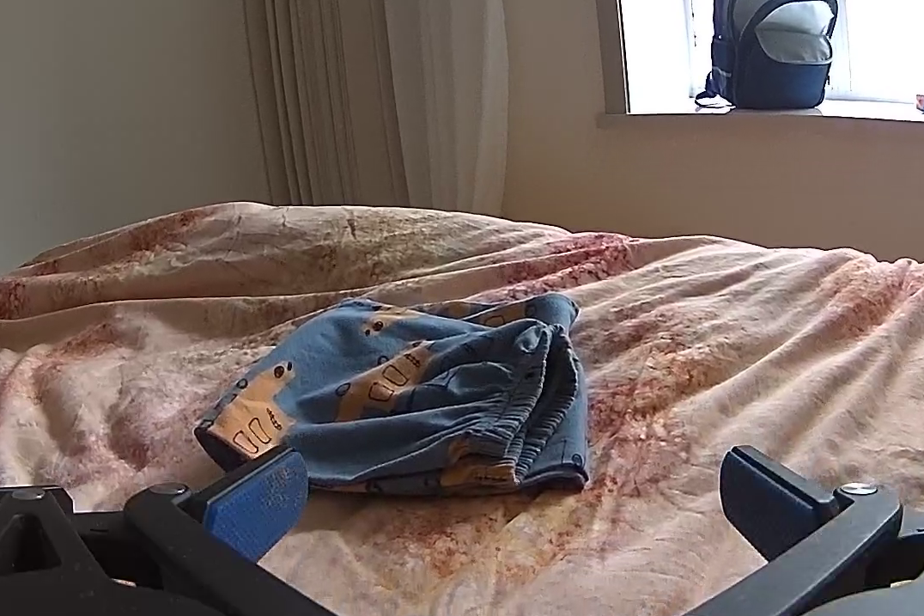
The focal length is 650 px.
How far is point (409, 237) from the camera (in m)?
0.642
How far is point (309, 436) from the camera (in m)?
0.348
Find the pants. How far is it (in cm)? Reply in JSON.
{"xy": [412, 401], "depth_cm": 37.1}
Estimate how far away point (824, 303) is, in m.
0.456
